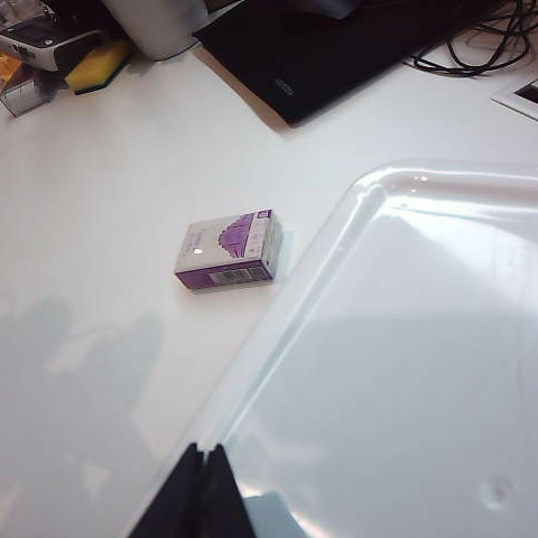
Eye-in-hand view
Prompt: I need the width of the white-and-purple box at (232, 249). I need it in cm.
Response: Approximately 5.4 cm.

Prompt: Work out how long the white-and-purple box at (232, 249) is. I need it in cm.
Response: Approximately 8.1 cm.

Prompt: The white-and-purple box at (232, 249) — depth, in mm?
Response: Approximately 380 mm.

